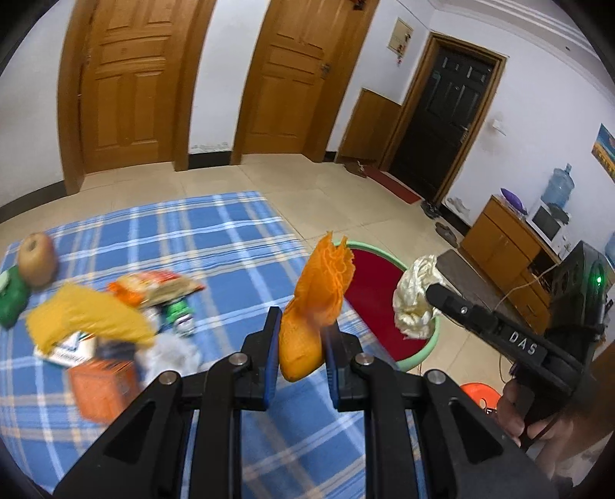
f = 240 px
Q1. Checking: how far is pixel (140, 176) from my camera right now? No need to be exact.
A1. 1.3m

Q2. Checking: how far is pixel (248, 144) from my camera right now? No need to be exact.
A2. 1.9m

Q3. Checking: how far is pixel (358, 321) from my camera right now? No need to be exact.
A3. 0.3m

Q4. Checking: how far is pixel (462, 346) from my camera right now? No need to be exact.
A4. 1.0m

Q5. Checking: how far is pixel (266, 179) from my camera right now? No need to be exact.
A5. 1.7m

